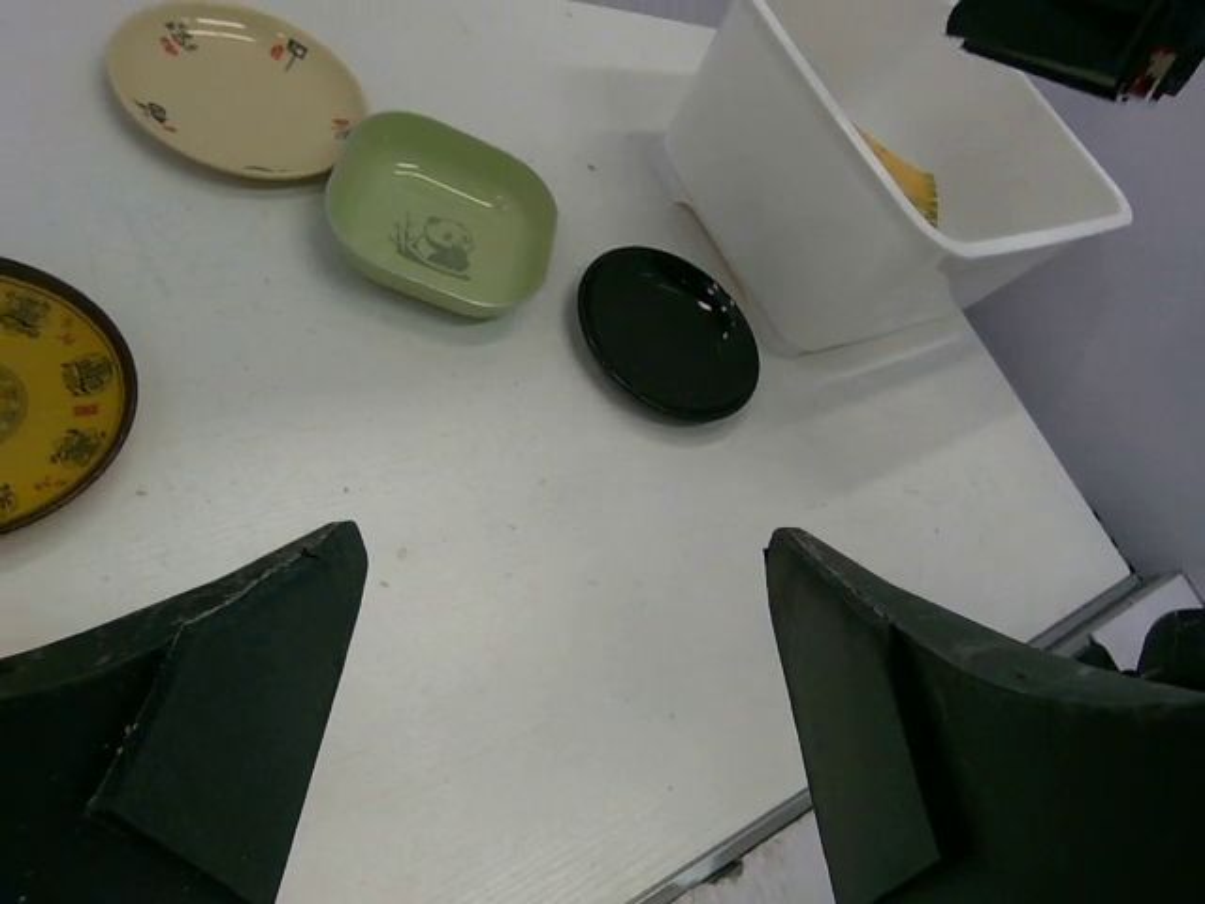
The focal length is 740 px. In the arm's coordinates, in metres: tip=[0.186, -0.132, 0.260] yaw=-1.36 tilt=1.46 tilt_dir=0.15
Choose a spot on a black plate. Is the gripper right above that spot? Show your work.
Black plate: at (671, 338)
Spot straight below the gripper: (339, 752)
Error right in the image ≈ 0.180 m
Error up in the image ≈ 0.299 m
Image right, in the arm's axes = (cos(yaw), sin(yaw)) = (cos(-1.36), sin(-1.36)) = (0.209, -0.978)
Image up, in the arm's axes = (-sin(yaw), cos(yaw)) = (0.978, 0.209)
Move = error right * image right + error up * image up = 0.180 * (0.209, -0.978) + 0.299 * (0.978, 0.209) = (0.330, -0.114) m
Goal = tip + move = (0.186, -0.132) + (0.330, -0.114) = (0.516, -0.246) m
Length of the move = sqrt(0.330^2 + (-0.114)^2) = 0.349 m
Lined up (within 0.02 m)? 0.349 >= 0.02, so no
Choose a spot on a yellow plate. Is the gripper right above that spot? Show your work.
Yellow plate: at (68, 381)
Spot straight below the gripper: (339, 752)
Error right in the image ≈ -0.157 m
Error up in the image ≈ 0.153 m
Image right, in the arm's axes = (cos(yaw), sin(yaw)) = (cos(-1.36), sin(-1.36)) = (0.209, -0.978)
Image up, in the arm's axes = (-sin(yaw), cos(yaw)) = (0.978, 0.209)
Move = error right * image right + error up * image up = -0.157 * (0.209, -0.978) + 0.153 * (0.978, 0.209) = (0.117, 0.186) m
Goal = tip + move = (0.186, -0.132) + (0.117, 0.186) = (0.303, 0.054) m
Length of the move = sqrt(0.117^2 + 0.186^2) = 0.220 m
Lined up (within 0.02 m)? 0.220 >= 0.02, so no
